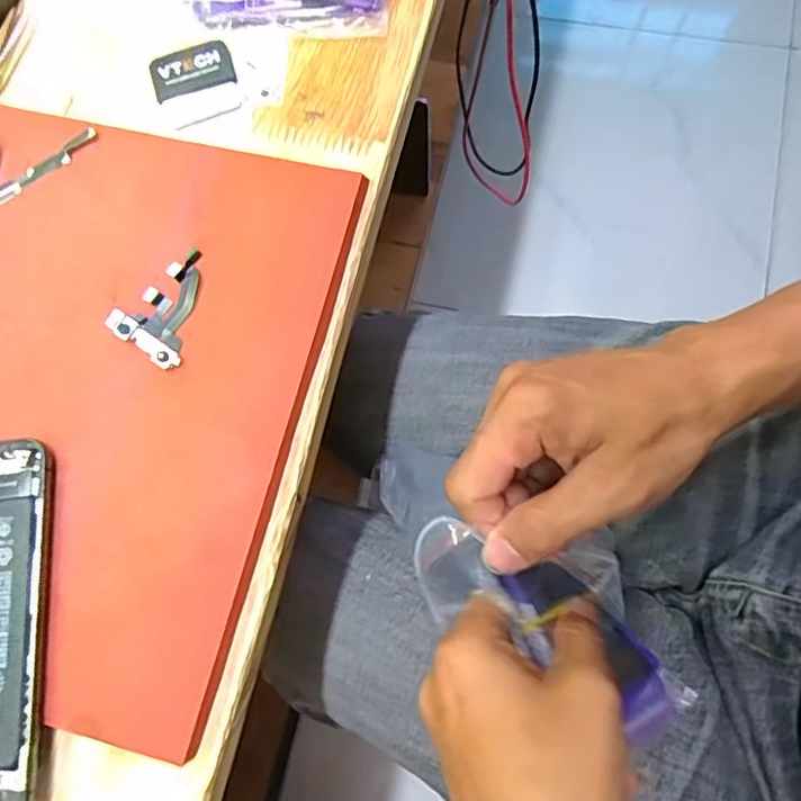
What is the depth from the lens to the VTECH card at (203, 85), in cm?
31.0
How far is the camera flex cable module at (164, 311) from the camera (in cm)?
26.9
